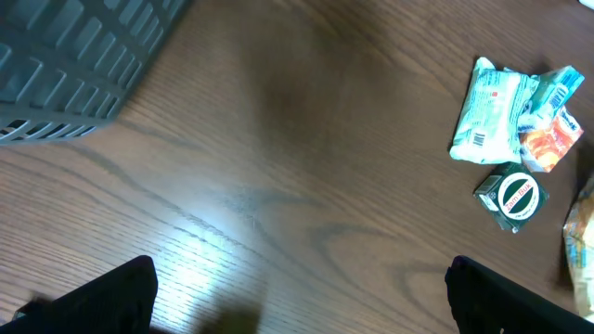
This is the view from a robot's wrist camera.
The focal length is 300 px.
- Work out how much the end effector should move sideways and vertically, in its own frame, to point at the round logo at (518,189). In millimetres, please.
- right 260 mm, then down 107 mm
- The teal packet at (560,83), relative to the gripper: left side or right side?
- right
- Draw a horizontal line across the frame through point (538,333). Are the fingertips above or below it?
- above
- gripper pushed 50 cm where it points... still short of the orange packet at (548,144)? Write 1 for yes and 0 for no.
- 0
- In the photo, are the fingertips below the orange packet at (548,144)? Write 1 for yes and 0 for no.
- 1
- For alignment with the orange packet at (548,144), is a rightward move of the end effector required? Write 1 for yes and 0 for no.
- 1
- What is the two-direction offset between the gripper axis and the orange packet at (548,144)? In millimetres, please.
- right 293 mm, then down 58 mm
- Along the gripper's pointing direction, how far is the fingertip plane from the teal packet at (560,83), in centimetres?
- 26.8 cm
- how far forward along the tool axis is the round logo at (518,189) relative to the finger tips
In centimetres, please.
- 23.7 cm
